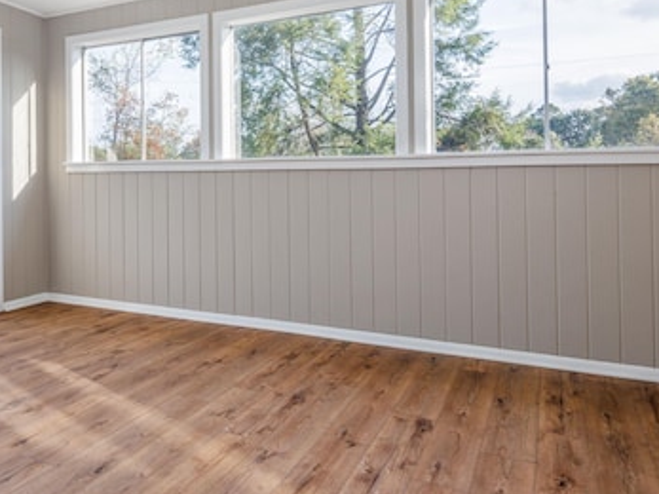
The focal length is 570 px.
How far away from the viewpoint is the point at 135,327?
3948 millimetres

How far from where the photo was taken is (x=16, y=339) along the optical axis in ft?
11.5

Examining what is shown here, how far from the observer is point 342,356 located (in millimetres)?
3522

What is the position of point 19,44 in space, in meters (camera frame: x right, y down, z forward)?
(-2.58, -1.69, 4.25)

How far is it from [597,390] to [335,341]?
144cm

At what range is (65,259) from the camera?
4.64 meters

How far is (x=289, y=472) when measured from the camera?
2088 mm

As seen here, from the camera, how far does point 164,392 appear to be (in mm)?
2754

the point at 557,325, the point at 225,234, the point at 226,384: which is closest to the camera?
the point at 226,384

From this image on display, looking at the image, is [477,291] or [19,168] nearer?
[477,291]

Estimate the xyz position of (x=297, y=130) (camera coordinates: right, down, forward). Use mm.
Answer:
(-238, -819, 3932)

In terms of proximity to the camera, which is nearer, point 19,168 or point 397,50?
point 397,50

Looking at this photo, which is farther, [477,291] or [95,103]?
[95,103]

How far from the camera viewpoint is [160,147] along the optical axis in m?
4.30

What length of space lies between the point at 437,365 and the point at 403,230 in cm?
81

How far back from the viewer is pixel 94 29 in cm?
435

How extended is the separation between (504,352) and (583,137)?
1277mm

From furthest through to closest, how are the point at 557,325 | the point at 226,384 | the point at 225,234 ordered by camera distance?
1. the point at 225,234
2. the point at 557,325
3. the point at 226,384

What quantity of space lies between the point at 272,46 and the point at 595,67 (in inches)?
77.8

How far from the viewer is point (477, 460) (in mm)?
2289

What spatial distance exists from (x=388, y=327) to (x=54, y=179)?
10.1ft

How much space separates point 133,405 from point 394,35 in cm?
267

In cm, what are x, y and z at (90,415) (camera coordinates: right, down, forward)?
(-106, 74, 242)
